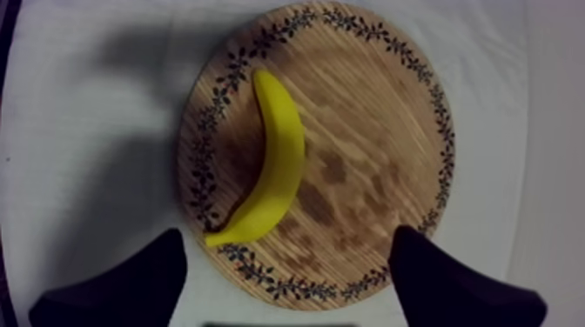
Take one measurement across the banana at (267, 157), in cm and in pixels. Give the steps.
True span ≈ 12.5 cm
Edges: (241, 243), (287, 91)
Span in the image = √((287 - 241)² + (243 - 91)²) = 159 px
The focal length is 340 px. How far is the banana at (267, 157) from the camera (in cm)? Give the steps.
Distance = focal length × true span / span in the image = 340 × 12.5 / 159 = 26.7 cm
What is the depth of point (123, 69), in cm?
23.2
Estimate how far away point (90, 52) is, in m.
0.219
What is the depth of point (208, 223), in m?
0.264
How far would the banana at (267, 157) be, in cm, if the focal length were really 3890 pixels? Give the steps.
Distance = focal length × true span / span in the image = 3890 × 12.5 / 159 = 305.8 cm
